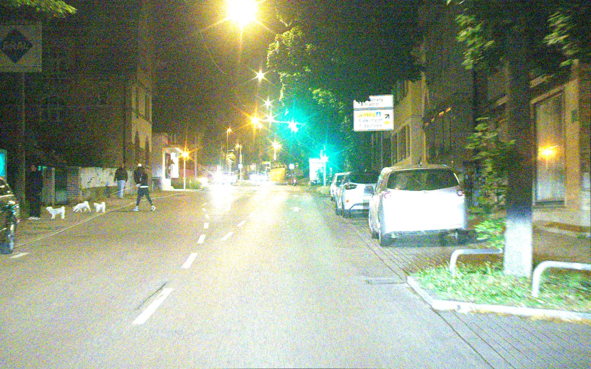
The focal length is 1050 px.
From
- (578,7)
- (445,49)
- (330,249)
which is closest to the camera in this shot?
(578,7)

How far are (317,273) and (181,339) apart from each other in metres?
6.24

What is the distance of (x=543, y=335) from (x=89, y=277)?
23.7ft

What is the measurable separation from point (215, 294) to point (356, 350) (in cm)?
433

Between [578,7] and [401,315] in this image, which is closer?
[401,315]

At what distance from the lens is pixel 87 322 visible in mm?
10504

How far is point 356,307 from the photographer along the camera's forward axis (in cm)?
1164

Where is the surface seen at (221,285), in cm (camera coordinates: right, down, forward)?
(-94, 136, 1372)

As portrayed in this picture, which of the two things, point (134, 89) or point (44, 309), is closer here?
point (44, 309)

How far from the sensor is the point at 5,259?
1765 cm

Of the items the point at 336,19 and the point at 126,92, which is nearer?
the point at 336,19

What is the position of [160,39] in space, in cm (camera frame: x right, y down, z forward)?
(-896, -944, 7097)

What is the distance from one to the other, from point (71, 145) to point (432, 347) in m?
44.8

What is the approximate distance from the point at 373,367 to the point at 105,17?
5777cm

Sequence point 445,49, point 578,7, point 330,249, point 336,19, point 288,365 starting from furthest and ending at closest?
point 445,49 > point 336,19 > point 330,249 > point 578,7 > point 288,365

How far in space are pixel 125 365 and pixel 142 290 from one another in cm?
501

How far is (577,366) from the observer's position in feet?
26.9

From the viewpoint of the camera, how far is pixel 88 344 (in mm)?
9240

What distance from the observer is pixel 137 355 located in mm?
8739

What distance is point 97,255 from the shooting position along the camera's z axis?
18457 mm

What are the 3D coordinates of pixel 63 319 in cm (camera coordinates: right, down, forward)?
(-234, 140, 1074)

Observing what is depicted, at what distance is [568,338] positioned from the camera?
946 cm

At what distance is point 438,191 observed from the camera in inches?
806
